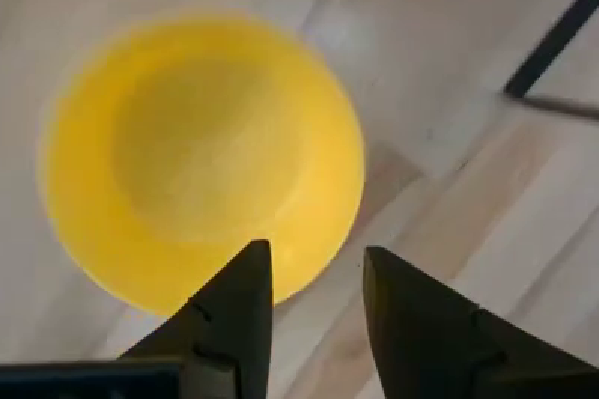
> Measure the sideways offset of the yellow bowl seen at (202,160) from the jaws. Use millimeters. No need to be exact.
left: 46
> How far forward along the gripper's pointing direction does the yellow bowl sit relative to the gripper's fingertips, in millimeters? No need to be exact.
116
